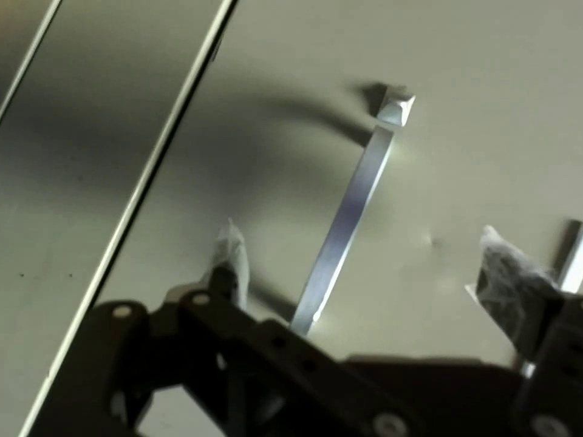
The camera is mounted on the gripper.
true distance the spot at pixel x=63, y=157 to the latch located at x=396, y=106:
142 mm.
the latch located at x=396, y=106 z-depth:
184 mm.
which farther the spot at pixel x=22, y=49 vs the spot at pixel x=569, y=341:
The spot at pixel x=22, y=49.
